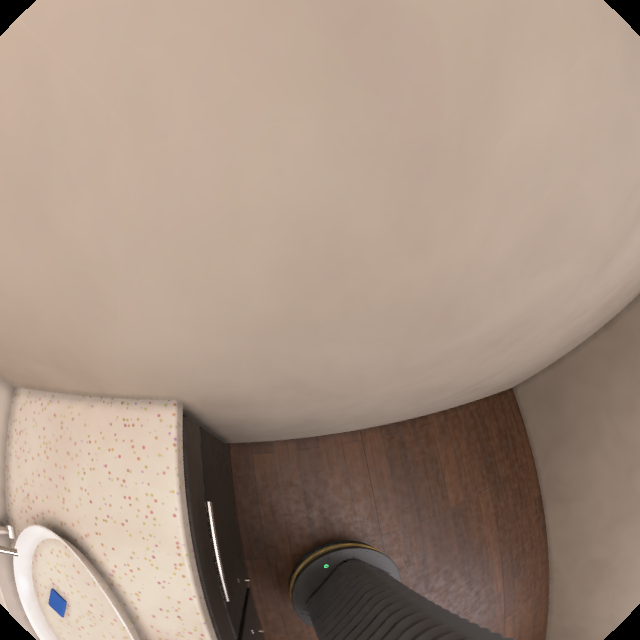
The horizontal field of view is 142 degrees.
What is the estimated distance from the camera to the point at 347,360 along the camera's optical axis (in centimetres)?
47.6

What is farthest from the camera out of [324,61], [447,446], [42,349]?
[447,446]

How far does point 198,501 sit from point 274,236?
709mm

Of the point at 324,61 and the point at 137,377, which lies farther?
the point at 137,377

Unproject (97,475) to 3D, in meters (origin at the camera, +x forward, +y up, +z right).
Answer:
(0.378, -0.380, -0.544)

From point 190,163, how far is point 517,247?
38.0 cm

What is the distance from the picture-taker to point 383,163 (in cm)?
16.8

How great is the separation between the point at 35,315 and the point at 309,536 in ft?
4.906

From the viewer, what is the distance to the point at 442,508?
1.215 meters

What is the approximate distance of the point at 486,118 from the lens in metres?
0.129

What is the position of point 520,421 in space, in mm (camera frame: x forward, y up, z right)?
(1650, -887, 1752)

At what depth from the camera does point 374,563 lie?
821 millimetres

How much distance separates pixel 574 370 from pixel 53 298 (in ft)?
8.138

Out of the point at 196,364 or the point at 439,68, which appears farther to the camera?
the point at 196,364

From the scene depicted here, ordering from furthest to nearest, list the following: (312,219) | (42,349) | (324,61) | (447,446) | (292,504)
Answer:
(447,446), (292,504), (42,349), (312,219), (324,61)

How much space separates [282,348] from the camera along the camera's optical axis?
15.47 inches

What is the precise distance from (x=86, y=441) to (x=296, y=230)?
72.4 cm

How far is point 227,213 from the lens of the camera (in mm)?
185

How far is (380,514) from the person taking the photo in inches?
46.18

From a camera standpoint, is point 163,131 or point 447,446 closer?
point 163,131

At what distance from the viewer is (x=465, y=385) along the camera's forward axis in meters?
0.990

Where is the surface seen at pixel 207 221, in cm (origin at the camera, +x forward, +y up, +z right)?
(18.7, 8.1, -9.2)

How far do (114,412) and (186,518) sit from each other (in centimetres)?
31.7
